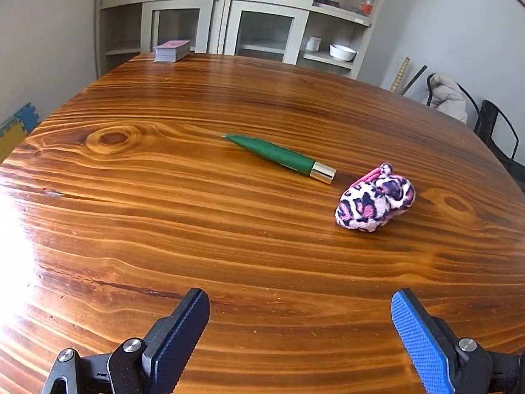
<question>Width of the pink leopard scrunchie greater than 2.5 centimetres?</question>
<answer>yes</answer>
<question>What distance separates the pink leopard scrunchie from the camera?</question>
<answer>about 22.0 centimetres</answer>
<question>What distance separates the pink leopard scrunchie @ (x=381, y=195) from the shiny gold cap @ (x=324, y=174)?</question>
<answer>about 6.9 centimetres</answer>
